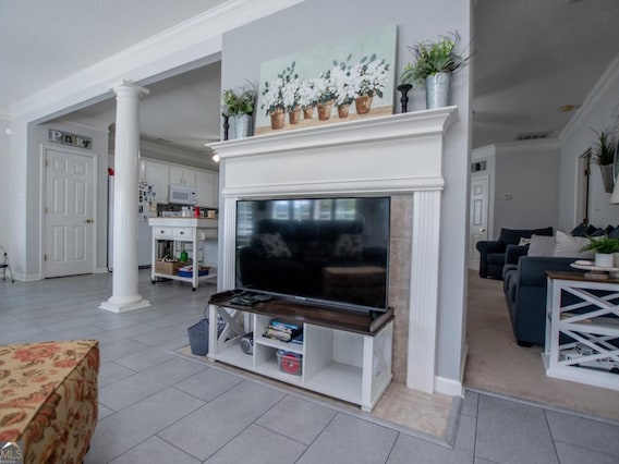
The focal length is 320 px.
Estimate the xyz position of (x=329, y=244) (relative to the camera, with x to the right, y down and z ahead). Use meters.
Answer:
(0.12, 0.07, 1.88)

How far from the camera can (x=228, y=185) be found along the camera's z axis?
249 cm

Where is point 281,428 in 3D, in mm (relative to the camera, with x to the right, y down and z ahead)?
(-131, 924, 1491)

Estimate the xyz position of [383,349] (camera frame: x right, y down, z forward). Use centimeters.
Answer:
(43, 69, 187)

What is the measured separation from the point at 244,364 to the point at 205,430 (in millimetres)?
586

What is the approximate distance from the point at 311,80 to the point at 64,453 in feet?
7.21

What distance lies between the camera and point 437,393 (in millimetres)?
1809

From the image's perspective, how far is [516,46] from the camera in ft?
9.79

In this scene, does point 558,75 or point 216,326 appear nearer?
point 216,326

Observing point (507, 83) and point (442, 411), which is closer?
point (442, 411)

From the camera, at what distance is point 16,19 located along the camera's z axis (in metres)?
2.68

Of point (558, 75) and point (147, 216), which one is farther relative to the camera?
point (147, 216)

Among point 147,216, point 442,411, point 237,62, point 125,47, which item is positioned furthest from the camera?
point 147,216

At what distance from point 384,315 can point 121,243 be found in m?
2.88

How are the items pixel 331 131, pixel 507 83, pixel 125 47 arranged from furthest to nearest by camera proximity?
pixel 507 83 → pixel 125 47 → pixel 331 131

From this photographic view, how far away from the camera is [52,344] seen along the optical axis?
1.32 metres

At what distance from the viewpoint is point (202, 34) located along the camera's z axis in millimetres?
2749

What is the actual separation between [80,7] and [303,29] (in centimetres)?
185

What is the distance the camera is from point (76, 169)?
5275mm

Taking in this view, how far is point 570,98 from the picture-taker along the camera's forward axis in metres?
4.26

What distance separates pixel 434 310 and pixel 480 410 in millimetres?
539

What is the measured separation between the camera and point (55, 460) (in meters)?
0.93

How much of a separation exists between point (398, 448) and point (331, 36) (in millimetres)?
2355
